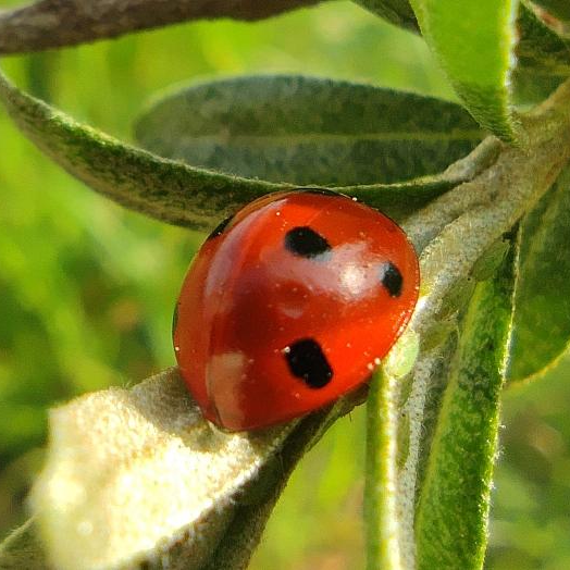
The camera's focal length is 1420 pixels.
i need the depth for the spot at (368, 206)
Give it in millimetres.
It's roughly 37 millimeters from the lens.
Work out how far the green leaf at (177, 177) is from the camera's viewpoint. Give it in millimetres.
37 millimeters, roughly.
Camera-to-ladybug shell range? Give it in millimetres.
Depth: 37 millimeters.
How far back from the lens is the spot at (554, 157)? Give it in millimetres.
Somewhere near 37 millimeters.
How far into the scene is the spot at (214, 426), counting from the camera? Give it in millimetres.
Somewhere near 34 millimeters.
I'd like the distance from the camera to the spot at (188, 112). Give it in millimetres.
Its depth is about 48 millimeters.
